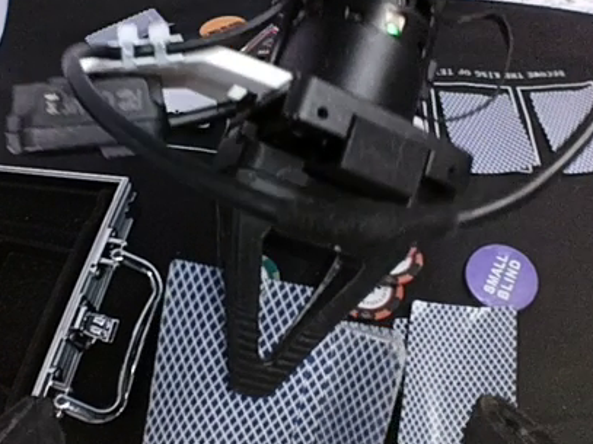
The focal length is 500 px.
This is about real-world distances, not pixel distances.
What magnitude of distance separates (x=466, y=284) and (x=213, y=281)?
170 millimetres

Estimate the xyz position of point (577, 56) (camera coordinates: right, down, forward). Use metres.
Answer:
(0.263, -0.147, 0.392)

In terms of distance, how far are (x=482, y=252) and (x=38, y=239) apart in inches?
11.58

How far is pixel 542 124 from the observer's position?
1.152 ft

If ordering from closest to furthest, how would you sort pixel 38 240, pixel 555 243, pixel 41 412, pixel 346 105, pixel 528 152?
pixel 41 412
pixel 346 105
pixel 555 243
pixel 38 240
pixel 528 152

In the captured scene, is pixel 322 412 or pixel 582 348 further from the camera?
pixel 582 348

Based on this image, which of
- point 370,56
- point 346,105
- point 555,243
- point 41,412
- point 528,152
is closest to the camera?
point 41,412

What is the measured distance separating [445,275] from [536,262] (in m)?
0.061

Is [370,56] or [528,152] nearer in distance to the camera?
[370,56]

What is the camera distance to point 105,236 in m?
0.282

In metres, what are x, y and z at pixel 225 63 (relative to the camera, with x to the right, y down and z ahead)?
(-0.022, -0.049, 0.147)

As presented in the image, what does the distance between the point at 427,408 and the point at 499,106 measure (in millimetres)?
246

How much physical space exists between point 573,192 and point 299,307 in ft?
0.782

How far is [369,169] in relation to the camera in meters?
0.139

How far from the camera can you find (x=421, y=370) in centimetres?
25.0

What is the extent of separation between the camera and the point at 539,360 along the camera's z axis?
0.815 ft

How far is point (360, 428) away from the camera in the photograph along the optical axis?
17.4 centimetres

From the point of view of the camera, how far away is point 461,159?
0.147 meters

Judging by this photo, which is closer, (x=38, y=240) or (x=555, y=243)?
(x=555, y=243)

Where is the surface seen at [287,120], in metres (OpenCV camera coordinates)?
(-0.002, -0.028, 0.136)

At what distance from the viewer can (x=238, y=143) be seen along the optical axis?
173 mm

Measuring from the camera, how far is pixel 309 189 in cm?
15.6
